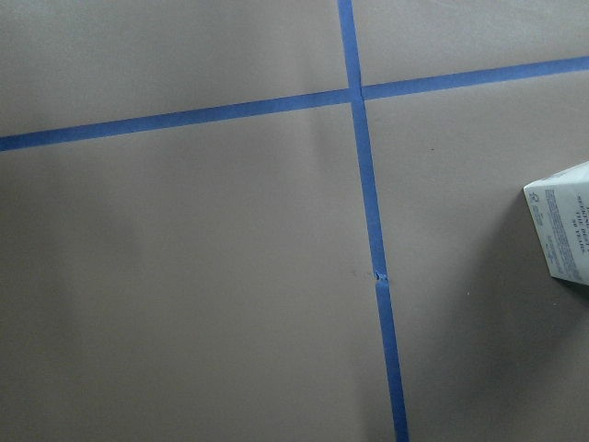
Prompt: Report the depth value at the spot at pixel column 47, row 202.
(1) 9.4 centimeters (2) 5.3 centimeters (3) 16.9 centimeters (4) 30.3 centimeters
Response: (4) 30.3 centimeters

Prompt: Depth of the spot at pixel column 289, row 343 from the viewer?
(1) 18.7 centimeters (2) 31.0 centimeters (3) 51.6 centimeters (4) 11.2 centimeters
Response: (2) 31.0 centimeters

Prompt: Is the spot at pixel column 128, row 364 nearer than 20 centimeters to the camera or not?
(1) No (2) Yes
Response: (1) No

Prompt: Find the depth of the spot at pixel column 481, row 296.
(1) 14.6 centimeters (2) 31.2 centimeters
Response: (2) 31.2 centimeters

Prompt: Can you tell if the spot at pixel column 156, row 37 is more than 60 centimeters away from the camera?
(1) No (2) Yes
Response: (1) No

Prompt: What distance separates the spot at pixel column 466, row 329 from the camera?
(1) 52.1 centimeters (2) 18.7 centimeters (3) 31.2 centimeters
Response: (3) 31.2 centimeters

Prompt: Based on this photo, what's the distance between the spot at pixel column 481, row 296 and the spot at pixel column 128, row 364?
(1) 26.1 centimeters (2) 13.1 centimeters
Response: (1) 26.1 centimeters

